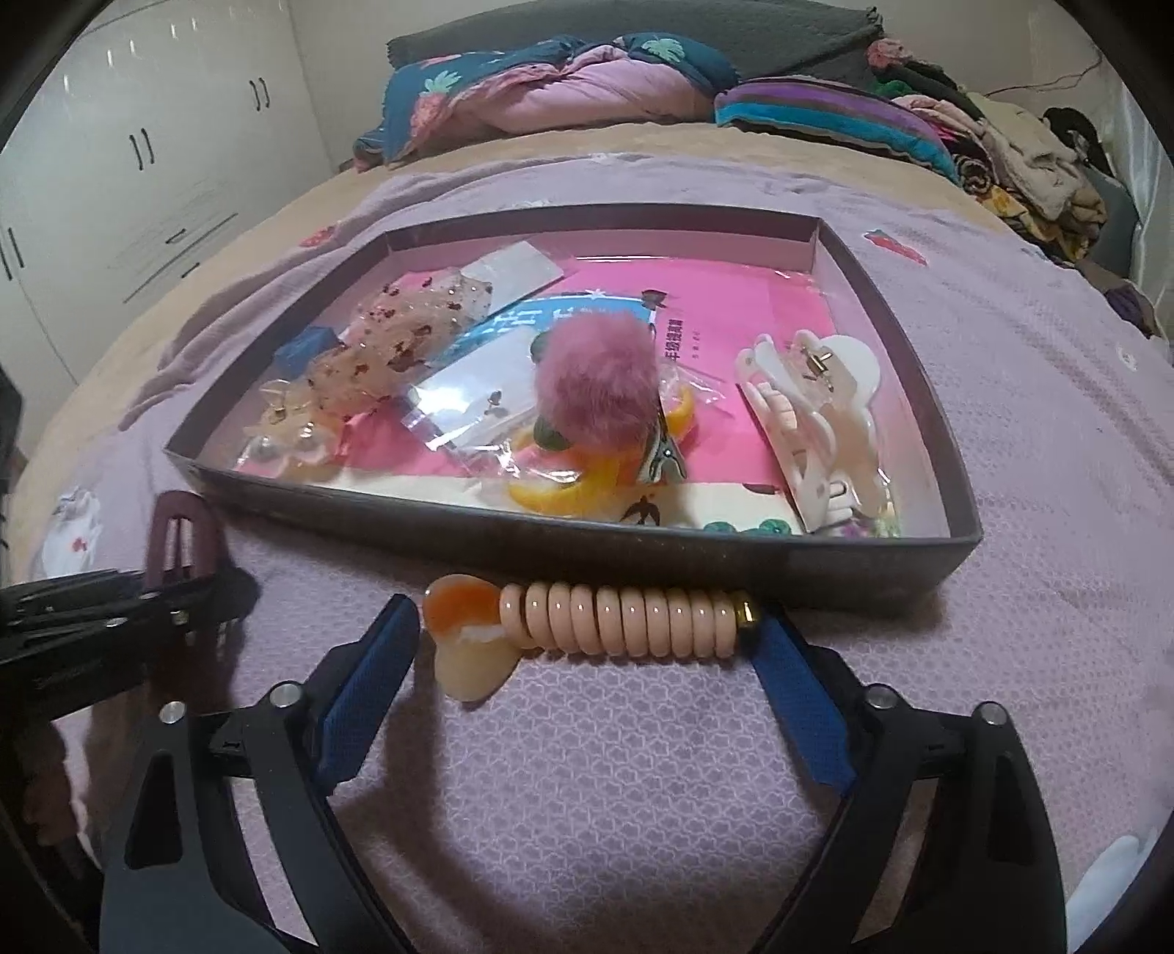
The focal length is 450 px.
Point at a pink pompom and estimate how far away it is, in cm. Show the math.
Position in the image: (596, 385)
Endpoints: (596, 312), (596, 450)
Apparent size = 450 - 312 = 138 px
Physical size ~ 3.7 cm
Distance = focal length * physical size / apparent size = 450 * 3.7 / 138 = 12.1 cm
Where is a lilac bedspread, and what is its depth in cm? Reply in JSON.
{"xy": [609, 806], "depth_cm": 8.4}
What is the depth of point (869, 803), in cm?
4.3
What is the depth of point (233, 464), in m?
0.182
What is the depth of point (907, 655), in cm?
9.3
